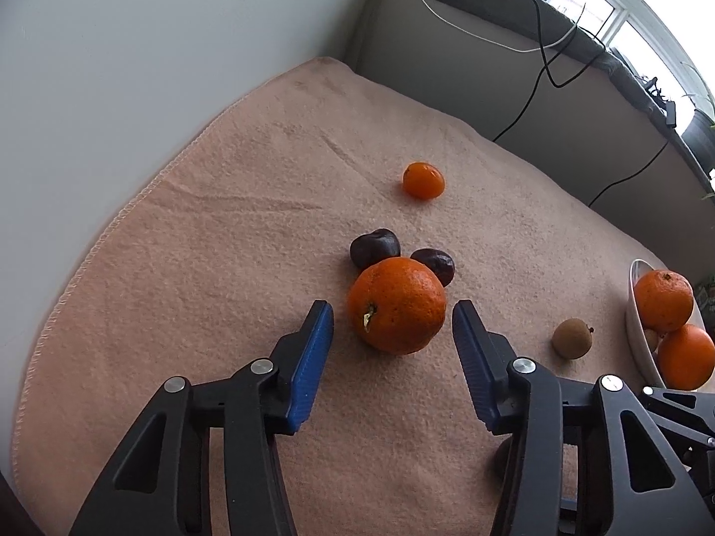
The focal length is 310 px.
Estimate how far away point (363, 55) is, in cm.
41.3
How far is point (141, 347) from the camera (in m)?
0.081
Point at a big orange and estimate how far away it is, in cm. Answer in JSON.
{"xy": [397, 305], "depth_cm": 11.3}
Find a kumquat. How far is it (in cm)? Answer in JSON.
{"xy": [423, 180], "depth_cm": 19.9}
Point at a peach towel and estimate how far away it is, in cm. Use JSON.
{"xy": [200, 246], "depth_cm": 12.0}
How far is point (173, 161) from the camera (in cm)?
12.9
